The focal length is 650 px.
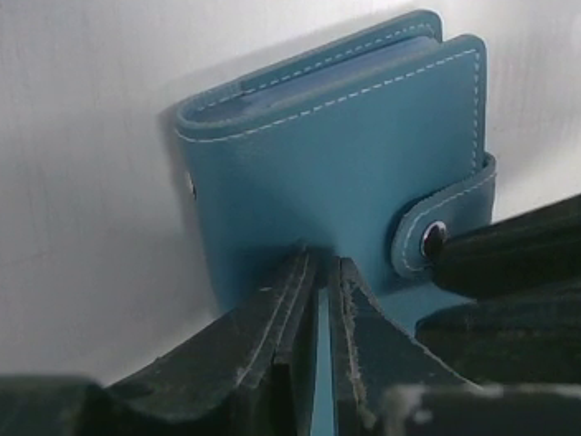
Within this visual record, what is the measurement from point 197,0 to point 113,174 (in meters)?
0.039

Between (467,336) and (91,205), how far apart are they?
8.7 centimetres

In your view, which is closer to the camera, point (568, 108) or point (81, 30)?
point (81, 30)

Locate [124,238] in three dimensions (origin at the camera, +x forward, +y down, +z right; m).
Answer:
(0.139, 0.004, -0.035)

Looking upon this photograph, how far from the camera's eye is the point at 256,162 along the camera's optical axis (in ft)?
0.451

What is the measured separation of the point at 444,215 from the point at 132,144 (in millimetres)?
81

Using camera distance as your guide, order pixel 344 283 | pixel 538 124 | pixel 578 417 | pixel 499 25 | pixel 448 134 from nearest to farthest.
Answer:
pixel 578 417
pixel 344 283
pixel 448 134
pixel 499 25
pixel 538 124

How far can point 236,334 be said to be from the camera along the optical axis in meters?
0.095

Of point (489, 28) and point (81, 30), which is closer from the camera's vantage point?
point (81, 30)

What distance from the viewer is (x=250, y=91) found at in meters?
0.143

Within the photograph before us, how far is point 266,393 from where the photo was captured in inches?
3.39

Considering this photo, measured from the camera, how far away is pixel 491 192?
0.175 meters

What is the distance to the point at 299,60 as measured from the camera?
0.479ft

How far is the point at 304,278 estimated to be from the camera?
0.131 metres

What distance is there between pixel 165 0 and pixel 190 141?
28 millimetres

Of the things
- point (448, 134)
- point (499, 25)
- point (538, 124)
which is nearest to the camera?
point (448, 134)

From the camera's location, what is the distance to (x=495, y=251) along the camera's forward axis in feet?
0.514

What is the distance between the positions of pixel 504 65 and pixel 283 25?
0.263 feet

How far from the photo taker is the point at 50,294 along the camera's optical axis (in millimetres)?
134

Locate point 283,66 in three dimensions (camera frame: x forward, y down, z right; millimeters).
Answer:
(145, -34, -2)

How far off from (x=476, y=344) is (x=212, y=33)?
90mm

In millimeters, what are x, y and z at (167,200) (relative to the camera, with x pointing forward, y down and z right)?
(141, -4, -27)

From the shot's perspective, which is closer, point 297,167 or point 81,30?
point 81,30
